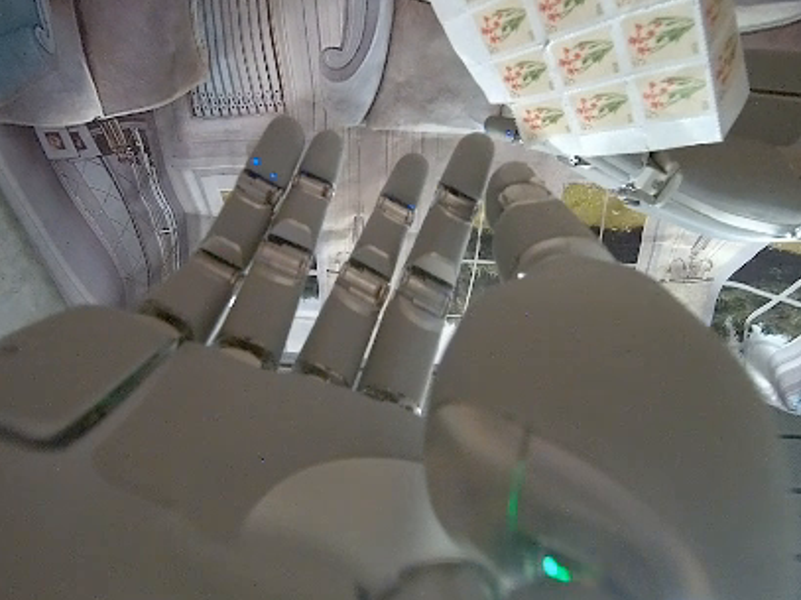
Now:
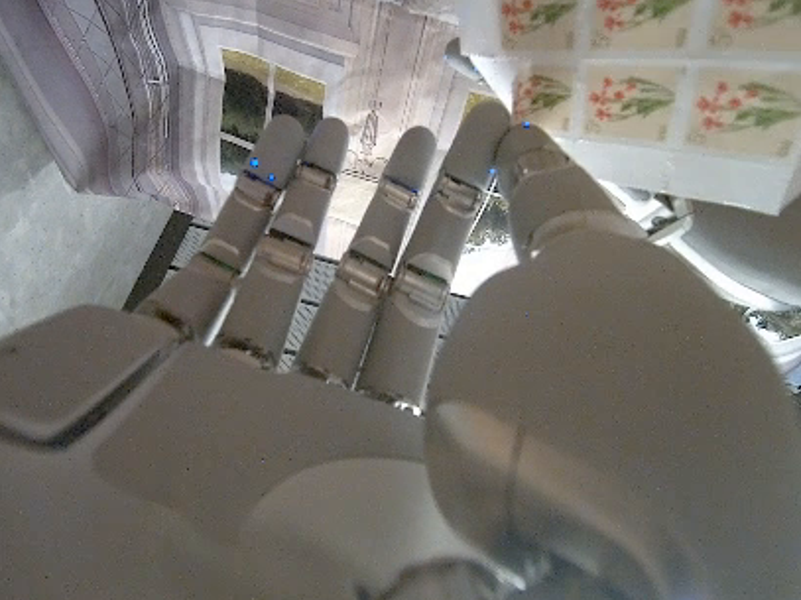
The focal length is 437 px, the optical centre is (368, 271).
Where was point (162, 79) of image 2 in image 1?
[171, 228]
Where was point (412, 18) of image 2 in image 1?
[376, 134]
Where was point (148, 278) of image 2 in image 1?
hidden
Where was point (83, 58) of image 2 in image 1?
[102, 224]
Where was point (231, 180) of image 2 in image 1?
hidden
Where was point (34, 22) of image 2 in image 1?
[60, 204]
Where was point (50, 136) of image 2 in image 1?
[73, 299]
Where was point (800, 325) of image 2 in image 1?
out of view
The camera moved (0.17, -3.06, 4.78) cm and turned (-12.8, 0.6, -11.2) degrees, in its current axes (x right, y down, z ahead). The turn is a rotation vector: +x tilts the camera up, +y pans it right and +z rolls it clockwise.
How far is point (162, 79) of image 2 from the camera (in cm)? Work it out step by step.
In image 1: (171, 228)
Lens distortion: small, but non-square pixels can throw off triangulation
Estimated depth ~ 69.6 cm
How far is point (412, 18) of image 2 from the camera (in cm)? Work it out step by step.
In image 1: (376, 134)
Lens distortion: small, but non-square pixels can throw off triangulation
Estimated depth ~ 53.7 cm
